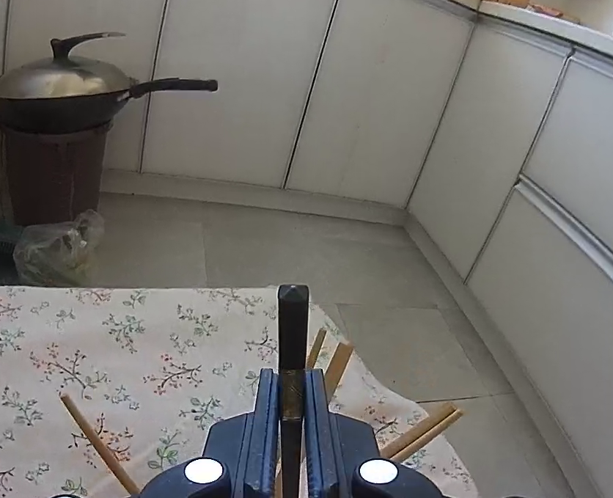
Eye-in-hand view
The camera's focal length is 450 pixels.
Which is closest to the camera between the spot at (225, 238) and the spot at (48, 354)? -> the spot at (48, 354)
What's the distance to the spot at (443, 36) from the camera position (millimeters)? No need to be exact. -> 1101 mm
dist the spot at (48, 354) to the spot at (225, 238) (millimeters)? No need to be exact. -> 786 mm
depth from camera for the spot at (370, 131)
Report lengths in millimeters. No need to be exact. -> 1233 mm
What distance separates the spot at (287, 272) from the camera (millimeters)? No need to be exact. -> 1104 mm
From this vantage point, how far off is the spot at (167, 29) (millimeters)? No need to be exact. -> 945 mm
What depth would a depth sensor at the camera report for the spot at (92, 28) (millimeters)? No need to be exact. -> 888 mm
